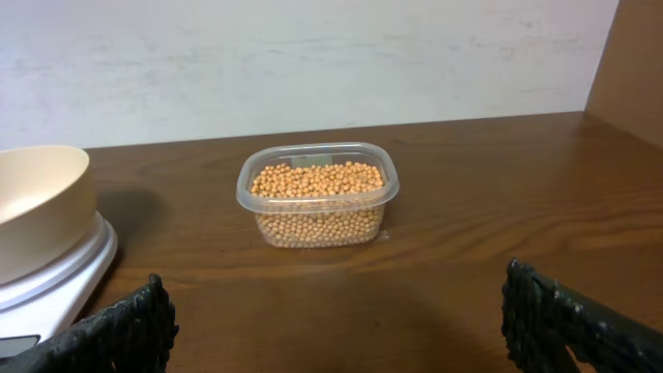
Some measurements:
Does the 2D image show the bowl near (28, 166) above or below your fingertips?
Above.

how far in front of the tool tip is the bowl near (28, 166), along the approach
0.253 metres.

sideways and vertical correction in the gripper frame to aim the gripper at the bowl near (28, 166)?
Left: 0.318 metres, down: 0.057 metres.

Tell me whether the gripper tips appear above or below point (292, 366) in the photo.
Above.

